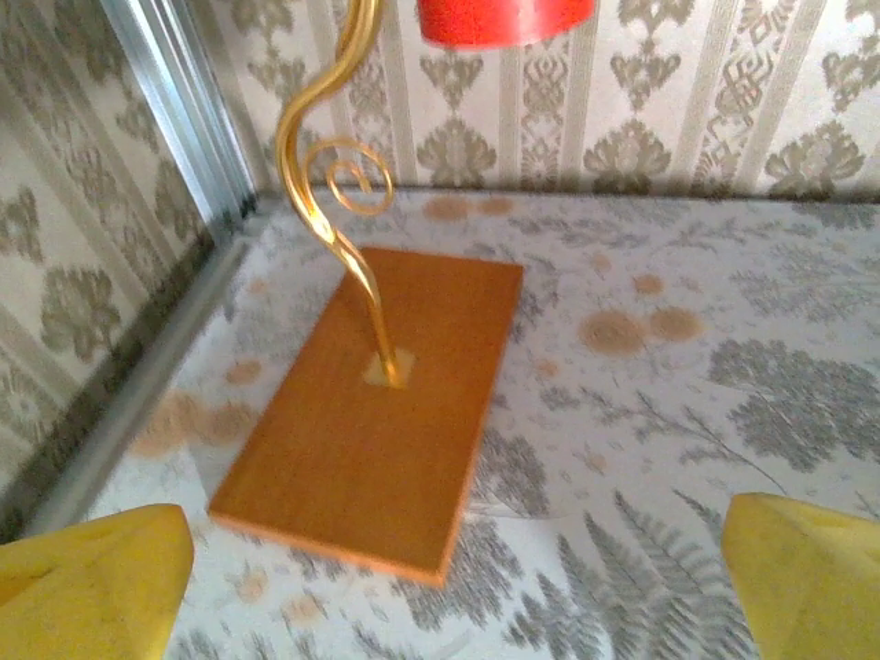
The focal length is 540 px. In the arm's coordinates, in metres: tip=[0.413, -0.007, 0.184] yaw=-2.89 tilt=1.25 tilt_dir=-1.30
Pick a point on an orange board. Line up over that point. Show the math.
Orange board: at (371, 399)
Where the gripper would land: below the picture
Offset right in the picture ~ -0.052 m
Offset up in the picture ~ 0.143 m
Picture right, in the arm's axes = (cos(yaw), sin(yaw)) = (cos(-2.89), sin(-2.89)) = (-0.969, -0.249)
Picture up, in the arm's axes = (-sin(yaw), cos(yaw)) = (0.249, -0.969)
Move = offset right * picture right + offset up * picture up = -0.052 * (-0.969, -0.249) + 0.143 * (0.249, -0.969) = (0.086, -0.126) m
Goal = tip + move = (0.413, -0.007) + (0.086, -0.126) = (0.499, -0.133) m
Distance to move = sqrt(0.086**2 + (-0.126)**2) = 0.153 m
Lined up already (within 0.02 m)? 0.153 >= 0.02, so no
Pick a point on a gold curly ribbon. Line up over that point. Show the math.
Gold curly ribbon: at (337, 193)
Where the gripper would land: below the picture
Offset right in the picture ~ -0.104 m
Offset up in the picture ~ 0.370 m
Picture right, in the arm's axes = (cos(yaw), sin(yaw)) = (cos(-2.89), sin(-2.89)) = (-0.969, -0.249)
Picture up, in the arm's axes = (-sin(yaw), cos(yaw)) = (0.249, -0.969)
Move = offset right * picture right + offset up * picture up = -0.104 * (-0.969, -0.249) + 0.370 * (0.249, -0.969) = (0.193, -0.333) m
Goal = tip + move = (0.413, -0.007) + (0.193, -0.333) = (0.606, -0.340) m
Distance to move = sqrt(0.193**2 + (-0.333)**2) = 0.385 m
Lined up already (within 0.02 m)? 0.385 >= 0.02, so no
